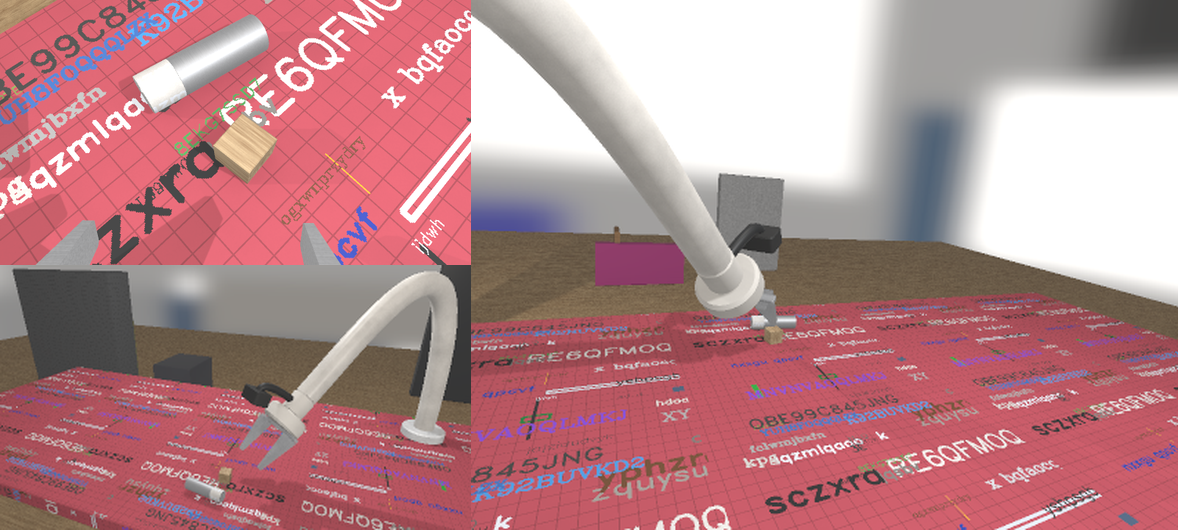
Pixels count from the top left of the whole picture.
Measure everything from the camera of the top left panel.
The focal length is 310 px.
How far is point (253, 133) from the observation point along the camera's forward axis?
136mm

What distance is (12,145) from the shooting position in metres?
0.154

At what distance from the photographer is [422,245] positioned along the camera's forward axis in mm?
138

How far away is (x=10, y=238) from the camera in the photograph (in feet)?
0.452

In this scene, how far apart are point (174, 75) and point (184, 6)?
0.215 feet

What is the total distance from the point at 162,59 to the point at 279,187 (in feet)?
0.314

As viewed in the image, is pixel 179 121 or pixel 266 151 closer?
pixel 266 151

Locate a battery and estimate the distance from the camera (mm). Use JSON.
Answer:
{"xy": [202, 63], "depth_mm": 151}

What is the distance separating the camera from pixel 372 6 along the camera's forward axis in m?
0.191

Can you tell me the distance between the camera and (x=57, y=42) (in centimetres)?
17.8

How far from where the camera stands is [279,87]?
0.169 metres

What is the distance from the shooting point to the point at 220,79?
170mm

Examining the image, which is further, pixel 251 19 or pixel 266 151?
pixel 251 19

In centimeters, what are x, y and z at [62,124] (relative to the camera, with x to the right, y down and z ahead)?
(-8.8, -0.4, 15.9)

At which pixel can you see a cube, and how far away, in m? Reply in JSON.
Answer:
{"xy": [244, 148], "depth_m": 0.134}

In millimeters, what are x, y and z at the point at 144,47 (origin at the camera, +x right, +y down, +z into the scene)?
(-53, -49, 178)

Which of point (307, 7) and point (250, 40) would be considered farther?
point (307, 7)

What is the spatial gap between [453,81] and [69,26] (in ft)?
0.726

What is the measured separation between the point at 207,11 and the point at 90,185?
11.9 centimetres
